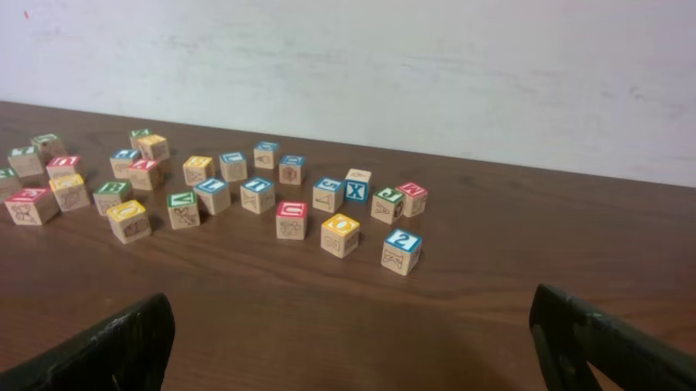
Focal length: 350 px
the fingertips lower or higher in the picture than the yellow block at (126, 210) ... lower
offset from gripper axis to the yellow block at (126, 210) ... left 22.9cm; down 9.6cm
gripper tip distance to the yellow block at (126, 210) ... 35.3cm
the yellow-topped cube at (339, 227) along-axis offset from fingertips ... 24.5cm
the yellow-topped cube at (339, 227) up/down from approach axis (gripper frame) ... down 11.1cm
